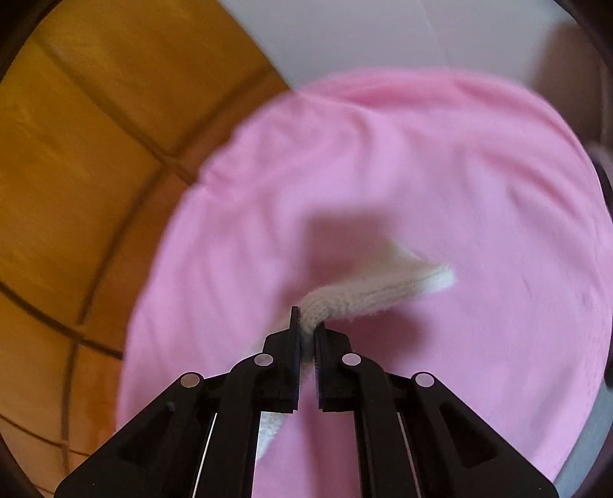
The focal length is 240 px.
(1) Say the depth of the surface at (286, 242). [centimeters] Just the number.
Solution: 23.3
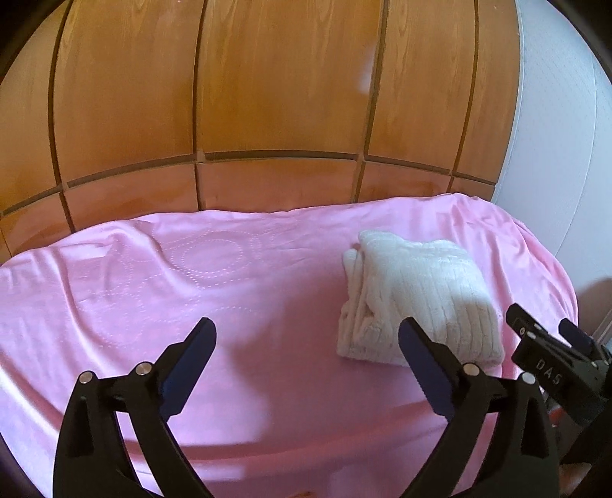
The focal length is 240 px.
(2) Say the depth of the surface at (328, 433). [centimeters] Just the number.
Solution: 17.8
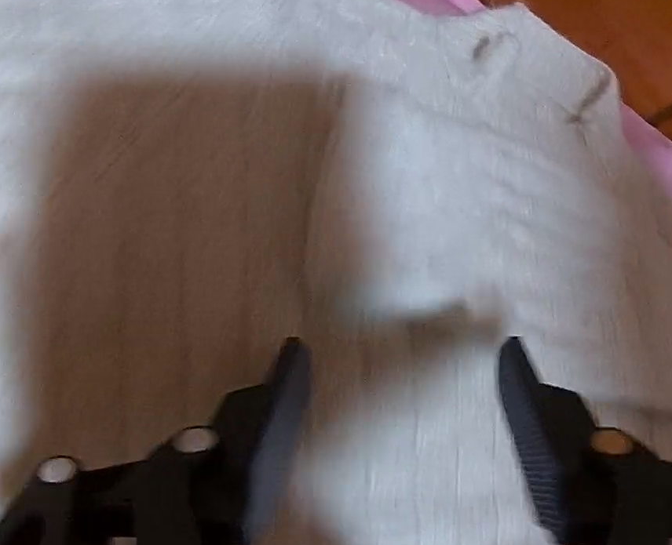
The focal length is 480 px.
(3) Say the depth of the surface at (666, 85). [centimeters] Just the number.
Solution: 38.6
